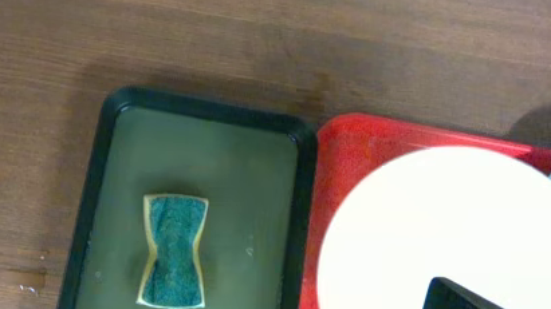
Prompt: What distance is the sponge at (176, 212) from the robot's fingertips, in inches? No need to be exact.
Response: 11 in

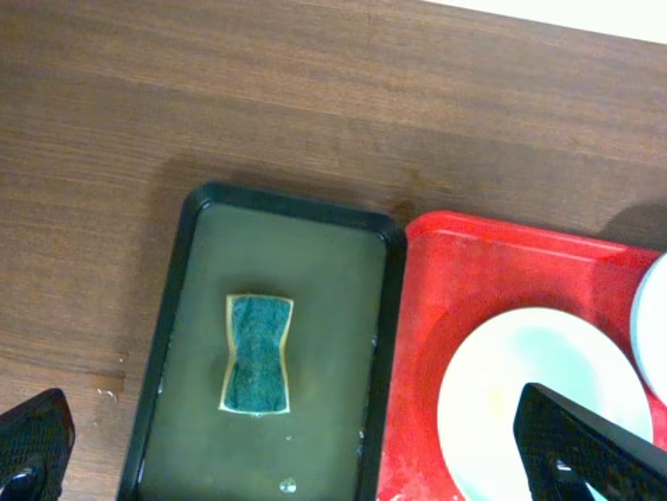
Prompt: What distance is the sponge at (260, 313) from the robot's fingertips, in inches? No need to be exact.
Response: 11 in

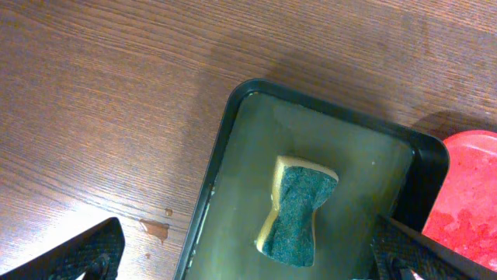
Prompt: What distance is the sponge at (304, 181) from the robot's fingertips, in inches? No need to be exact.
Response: 5 in

